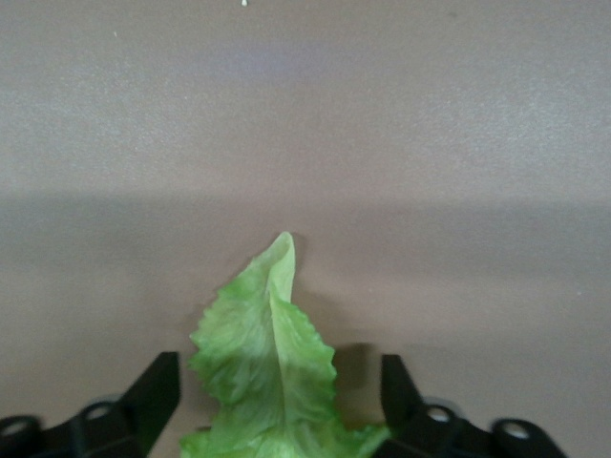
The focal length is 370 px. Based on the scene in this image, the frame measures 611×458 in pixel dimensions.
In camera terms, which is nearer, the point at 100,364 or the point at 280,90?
the point at 280,90

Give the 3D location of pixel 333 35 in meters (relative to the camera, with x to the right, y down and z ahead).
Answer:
(0.010, -0.074, 0.140)

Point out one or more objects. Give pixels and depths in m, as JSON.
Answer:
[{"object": "lettuce leaf", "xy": [271, 367], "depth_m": 0.152}]

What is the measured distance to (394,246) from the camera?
0.152m

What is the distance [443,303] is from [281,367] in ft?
0.238

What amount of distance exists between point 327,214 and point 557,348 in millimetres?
115

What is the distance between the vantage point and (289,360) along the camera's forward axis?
141mm

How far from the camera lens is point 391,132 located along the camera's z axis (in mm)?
145

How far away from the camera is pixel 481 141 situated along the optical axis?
0.145 meters

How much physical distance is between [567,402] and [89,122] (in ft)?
0.773

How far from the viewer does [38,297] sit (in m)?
0.160

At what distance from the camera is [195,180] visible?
15.0 cm

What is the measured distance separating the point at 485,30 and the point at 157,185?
0.142 meters

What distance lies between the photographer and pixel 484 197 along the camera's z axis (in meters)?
0.148

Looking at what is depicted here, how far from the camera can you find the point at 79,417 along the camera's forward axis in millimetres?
105

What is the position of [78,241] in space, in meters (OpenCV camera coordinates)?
(-0.097, 0.005, 0.155)
